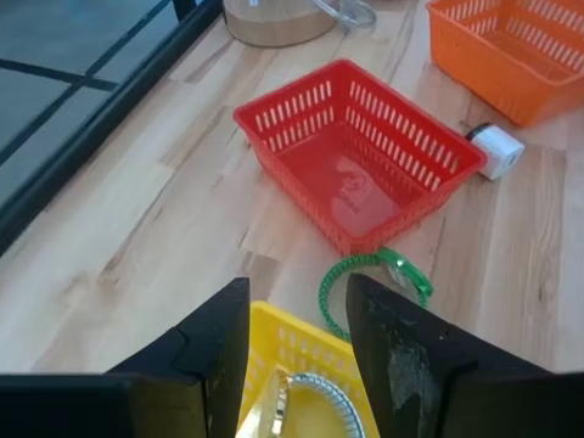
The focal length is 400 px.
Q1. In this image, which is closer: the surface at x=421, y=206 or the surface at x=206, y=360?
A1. The surface at x=206, y=360.

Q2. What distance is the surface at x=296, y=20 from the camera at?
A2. 0.437 m.

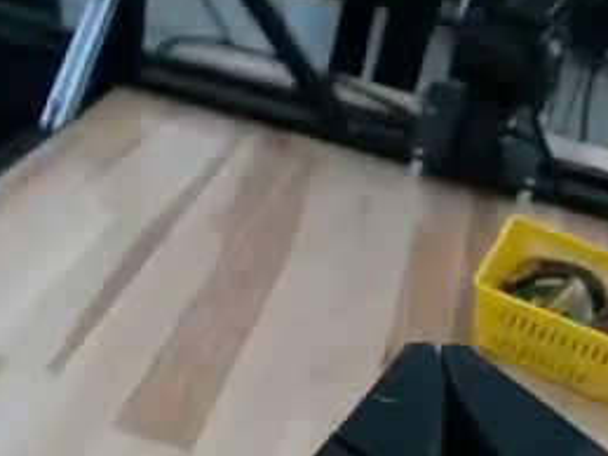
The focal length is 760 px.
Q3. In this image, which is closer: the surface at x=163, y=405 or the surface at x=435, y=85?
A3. The surface at x=163, y=405.

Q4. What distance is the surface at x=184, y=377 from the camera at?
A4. 0.459 m.

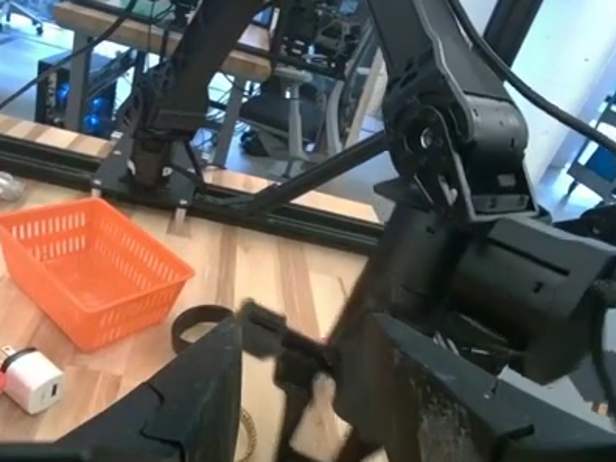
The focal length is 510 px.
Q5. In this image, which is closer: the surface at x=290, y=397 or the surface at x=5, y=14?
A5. The surface at x=290, y=397.

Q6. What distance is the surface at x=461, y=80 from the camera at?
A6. 0.289 m.

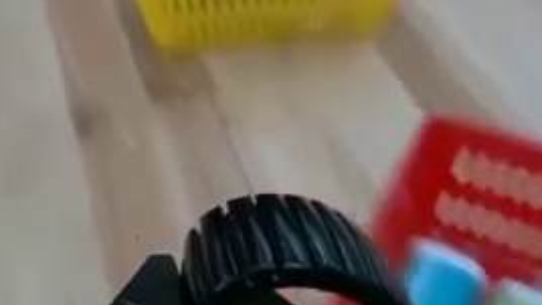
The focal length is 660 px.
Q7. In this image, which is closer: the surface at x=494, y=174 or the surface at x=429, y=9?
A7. The surface at x=494, y=174.

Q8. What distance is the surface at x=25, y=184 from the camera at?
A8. 0.315 m.

